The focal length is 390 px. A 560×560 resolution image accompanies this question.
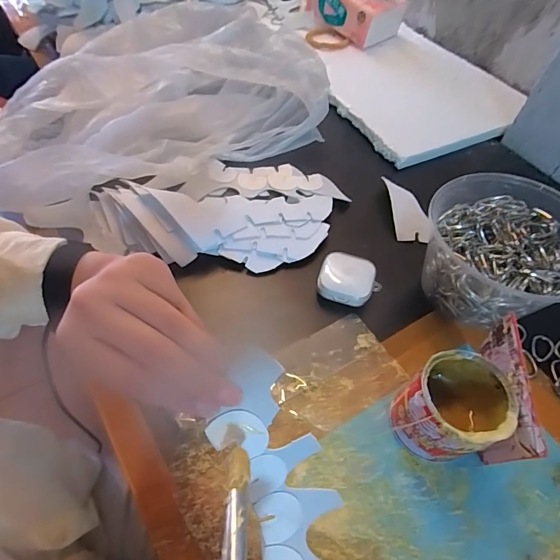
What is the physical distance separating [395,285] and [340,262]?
0.078 metres

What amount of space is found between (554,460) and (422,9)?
741 mm

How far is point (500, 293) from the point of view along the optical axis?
0.336m

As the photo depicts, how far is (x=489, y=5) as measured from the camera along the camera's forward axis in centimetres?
64.3

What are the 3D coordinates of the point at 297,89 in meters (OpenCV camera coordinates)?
(0.020, -0.230, 0.501)

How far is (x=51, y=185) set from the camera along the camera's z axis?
400 millimetres

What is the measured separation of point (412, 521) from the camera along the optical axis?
0.273 m

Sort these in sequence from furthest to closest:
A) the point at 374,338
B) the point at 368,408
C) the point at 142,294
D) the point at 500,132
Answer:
1. the point at 500,132
2. the point at 374,338
3. the point at 368,408
4. the point at 142,294

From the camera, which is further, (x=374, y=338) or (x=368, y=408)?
(x=374, y=338)

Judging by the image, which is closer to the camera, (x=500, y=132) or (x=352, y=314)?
(x=352, y=314)

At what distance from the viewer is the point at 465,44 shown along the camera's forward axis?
69.2 centimetres

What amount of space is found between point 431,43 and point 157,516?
0.811 m

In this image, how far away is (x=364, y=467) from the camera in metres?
0.295

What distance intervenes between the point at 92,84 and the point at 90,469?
456 millimetres

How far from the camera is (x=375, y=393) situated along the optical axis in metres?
0.334

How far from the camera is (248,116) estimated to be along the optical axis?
1.692ft

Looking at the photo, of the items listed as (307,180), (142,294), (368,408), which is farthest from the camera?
(307,180)

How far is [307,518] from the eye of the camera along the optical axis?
0.783ft

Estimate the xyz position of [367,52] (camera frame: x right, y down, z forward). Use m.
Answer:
(0.141, -0.366, 0.680)

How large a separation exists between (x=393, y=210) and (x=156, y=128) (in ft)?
0.972

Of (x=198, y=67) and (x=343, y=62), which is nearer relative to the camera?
(x=198, y=67)

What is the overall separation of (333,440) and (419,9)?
0.761 metres

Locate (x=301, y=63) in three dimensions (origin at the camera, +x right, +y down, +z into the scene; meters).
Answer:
(0.026, -0.270, 0.520)
